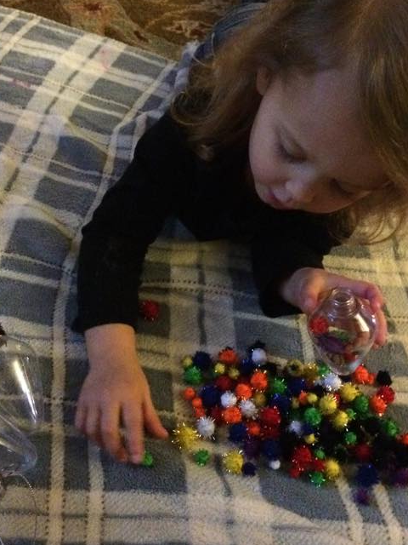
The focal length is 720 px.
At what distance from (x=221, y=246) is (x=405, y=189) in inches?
10.8

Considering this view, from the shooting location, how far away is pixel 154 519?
62 cm

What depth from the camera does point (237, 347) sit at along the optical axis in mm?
805

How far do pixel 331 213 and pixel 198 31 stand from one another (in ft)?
1.97

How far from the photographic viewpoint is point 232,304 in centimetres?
84

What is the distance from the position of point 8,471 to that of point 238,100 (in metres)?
0.43

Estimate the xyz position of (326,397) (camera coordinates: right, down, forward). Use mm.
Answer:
(124, 126, 740)

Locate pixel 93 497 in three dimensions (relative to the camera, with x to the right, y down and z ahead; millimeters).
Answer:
(-96, 193, 630)

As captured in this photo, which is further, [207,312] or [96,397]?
[207,312]

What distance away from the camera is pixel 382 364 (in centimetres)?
81

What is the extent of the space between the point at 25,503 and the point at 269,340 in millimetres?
322

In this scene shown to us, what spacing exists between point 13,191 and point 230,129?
28cm

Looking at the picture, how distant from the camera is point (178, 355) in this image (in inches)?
30.5

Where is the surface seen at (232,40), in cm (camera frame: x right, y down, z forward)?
(3, -26, 80)

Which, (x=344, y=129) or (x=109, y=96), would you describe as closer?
(x=344, y=129)

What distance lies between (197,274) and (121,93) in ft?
1.19

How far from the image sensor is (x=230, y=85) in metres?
0.76

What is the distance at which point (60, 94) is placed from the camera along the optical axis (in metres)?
1.02

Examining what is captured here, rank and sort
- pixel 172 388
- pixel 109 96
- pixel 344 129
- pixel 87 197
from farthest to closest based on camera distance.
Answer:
pixel 109 96 → pixel 87 197 → pixel 172 388 → pixel 344 129

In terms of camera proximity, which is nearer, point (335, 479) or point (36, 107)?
point (335, 479)

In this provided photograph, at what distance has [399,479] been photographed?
2.30ft

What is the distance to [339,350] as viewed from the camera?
75 centimetres

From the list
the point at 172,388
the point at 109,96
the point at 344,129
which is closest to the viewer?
the point at 344,129
